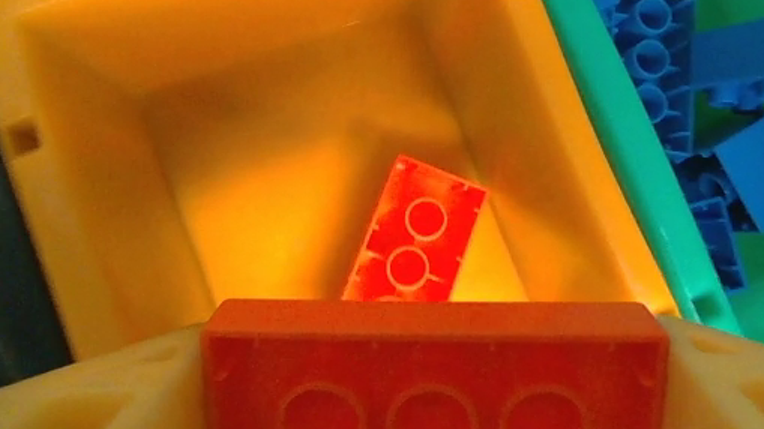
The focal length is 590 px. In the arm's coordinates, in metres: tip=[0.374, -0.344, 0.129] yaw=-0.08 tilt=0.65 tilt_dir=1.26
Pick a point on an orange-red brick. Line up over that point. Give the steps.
Orange-red brick: pixel (433, 366)
Where the gripper would land: (430, 348)
Error right in the picture: about -0.003 m
Error up in the picture: about 0.002 m
Picture right, in the arm's axes = (cos(yaw), sin(yaw)) = (cos(-0.08), sin(-0.08)) = (0.997, -0.080)
Picture up, in the arm's axes = (-sin(yaw), cos(yaw)) = (0.080, 0.997)
Move = error right * picture right + error up * picture up = -0.003 * (0.997, -0.080) + 0.002 * (0.080, 0.997) = (-0.003, 0.002) m
Goal = tip + move = (0.374, -0.344) + (-0.003, 0.002) = (0.371, -0.342) m
Length of the move = sqrt((-0.003)^2 + 0.002^2) = 0.004 m
Lined up before moving (within 0.02 m)? 0.004 < 0.02, so yes
